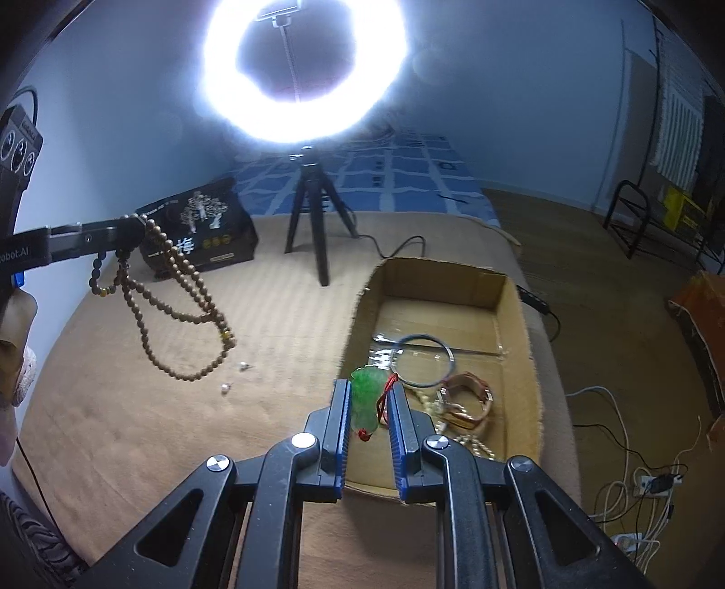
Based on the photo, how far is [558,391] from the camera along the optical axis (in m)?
0.278

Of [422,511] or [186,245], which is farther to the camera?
[186,245]

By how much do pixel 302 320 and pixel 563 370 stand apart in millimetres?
730

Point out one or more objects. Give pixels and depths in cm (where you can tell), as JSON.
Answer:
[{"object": "green pendant", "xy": [365, 399], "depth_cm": 12.1}, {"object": "cardboard box", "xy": [518, 319], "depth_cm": 27.5}, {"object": "bed", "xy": [136, 408], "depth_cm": 26.9}, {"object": "wooden bead strand", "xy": [181, 290]}]

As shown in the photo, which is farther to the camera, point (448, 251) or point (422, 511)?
point (448, 251)

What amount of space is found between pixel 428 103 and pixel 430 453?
167.5 centimetres

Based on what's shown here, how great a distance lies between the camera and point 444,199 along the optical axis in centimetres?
63.5

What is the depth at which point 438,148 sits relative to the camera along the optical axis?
102.4 cm

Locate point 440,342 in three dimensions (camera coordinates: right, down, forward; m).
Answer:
(0.088, 0.032, 0.316)

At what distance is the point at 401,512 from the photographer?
20.3 cm

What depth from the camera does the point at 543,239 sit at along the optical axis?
1.112 m

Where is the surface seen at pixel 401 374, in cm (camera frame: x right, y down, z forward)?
(4.0, 6.5, 29.7)

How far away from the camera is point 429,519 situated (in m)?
0.196

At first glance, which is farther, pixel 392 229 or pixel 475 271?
pixel 392 229

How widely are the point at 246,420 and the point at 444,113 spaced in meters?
1.660

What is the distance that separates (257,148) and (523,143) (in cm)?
146.1

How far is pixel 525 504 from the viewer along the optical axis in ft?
0.160

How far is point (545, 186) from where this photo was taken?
1.389 meters
